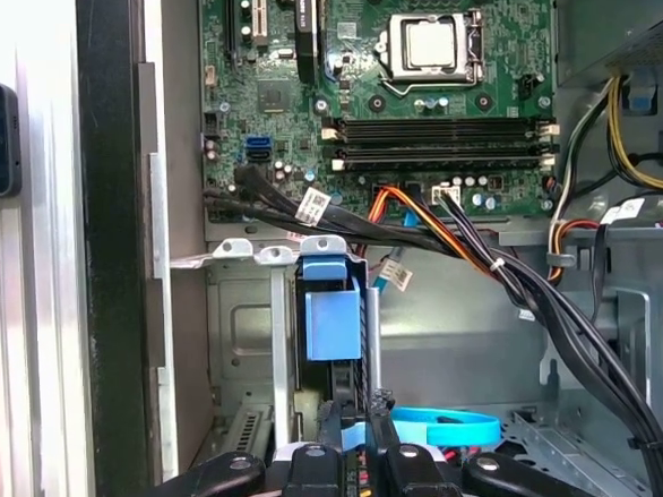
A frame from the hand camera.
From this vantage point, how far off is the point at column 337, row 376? 177 mm.
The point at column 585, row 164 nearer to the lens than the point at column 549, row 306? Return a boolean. False
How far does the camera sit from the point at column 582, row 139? 312 mm.
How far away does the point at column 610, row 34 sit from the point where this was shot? 267 mm.
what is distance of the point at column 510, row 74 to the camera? 314 mm.
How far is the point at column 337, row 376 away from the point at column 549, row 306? 130 mm.
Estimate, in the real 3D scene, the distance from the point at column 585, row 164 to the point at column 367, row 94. 167 mm.
